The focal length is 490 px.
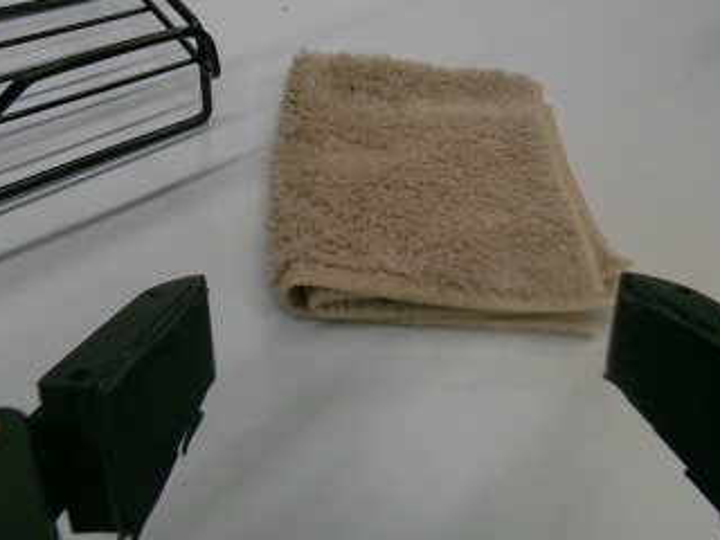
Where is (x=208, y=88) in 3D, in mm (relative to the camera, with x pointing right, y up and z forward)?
(-63, 75, 200)

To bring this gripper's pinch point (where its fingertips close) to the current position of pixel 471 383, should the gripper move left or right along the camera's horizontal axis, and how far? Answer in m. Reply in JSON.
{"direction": "right", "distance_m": 0.028}

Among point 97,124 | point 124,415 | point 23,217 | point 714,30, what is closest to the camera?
point 124,415

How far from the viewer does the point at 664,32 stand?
323mm

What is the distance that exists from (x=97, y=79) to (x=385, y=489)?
0.21 meters

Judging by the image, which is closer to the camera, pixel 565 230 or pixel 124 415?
pixel 124 415

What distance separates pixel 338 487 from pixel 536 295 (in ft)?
0.30

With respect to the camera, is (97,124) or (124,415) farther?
(97,124)

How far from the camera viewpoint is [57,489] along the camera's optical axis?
0.06 metres

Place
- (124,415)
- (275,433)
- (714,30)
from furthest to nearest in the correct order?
(714,30) > (275,433) > (124,415)

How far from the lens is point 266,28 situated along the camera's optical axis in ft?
0.84

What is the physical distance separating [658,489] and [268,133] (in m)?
0.20

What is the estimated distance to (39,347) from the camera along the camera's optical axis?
5.89 inches

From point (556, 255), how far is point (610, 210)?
6.5 cm

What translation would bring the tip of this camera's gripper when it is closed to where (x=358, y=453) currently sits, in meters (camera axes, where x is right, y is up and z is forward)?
(-0.011, -0.049, 0.036)

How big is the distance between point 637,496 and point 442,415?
0.219 feet

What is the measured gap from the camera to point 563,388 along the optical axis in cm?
17.1

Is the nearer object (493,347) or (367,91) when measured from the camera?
(493,347)

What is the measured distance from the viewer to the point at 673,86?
0.29 metres

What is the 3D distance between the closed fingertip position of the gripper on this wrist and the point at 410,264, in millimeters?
56

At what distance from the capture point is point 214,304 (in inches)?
6.58

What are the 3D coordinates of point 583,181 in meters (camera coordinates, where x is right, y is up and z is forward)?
(0.106, 0.042, 0.231)

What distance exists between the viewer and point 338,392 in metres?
0.16

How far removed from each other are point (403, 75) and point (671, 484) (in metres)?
0.19

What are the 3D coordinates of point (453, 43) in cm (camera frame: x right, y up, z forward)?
(5.3, 12.8, 27.6)

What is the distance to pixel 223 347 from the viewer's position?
159 mm

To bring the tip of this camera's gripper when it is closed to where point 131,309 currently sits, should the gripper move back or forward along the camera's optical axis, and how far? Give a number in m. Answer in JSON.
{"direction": "back", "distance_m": 0.033}
